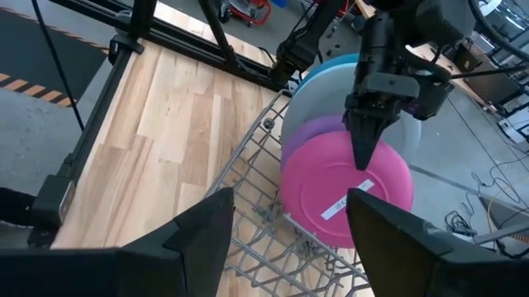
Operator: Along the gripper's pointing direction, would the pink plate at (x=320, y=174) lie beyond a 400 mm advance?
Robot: no
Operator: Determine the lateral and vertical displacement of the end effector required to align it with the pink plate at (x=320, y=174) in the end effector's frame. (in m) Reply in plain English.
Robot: The in-plane displacement from the gripper axis to the pink plate at (x=320, y=174) amounts to 0.064 m right and 0.105 m down.
